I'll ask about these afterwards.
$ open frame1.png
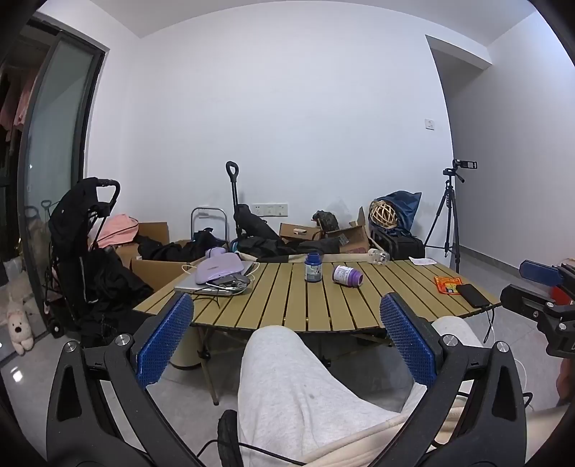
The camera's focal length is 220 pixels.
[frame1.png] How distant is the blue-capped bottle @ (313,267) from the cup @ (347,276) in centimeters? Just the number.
12.3
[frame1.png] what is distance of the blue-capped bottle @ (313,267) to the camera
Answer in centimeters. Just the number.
75.9
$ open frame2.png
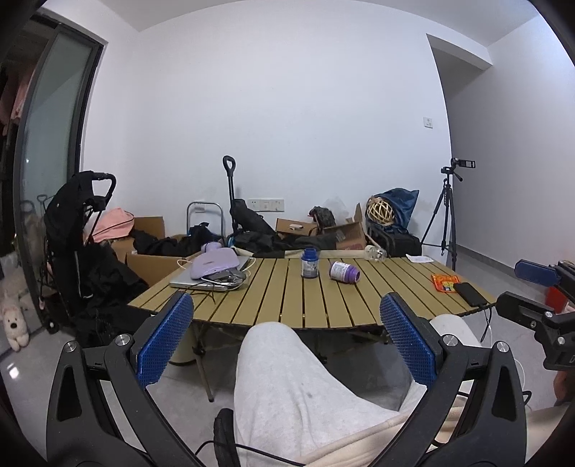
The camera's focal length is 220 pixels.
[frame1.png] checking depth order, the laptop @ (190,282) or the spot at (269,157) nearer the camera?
laptop @ (190,282)
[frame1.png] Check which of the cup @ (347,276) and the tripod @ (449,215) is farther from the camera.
tripod
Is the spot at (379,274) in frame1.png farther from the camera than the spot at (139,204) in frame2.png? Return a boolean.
False
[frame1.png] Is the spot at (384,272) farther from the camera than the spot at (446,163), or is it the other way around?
spot at (446,163)
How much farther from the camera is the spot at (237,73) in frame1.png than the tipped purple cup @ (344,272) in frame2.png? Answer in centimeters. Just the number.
67.0
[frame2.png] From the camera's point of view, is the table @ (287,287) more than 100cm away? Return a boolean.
False
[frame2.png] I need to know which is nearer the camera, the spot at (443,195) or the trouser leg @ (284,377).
trouser leg @ (284,377)
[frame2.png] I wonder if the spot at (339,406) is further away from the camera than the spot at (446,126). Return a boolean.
False
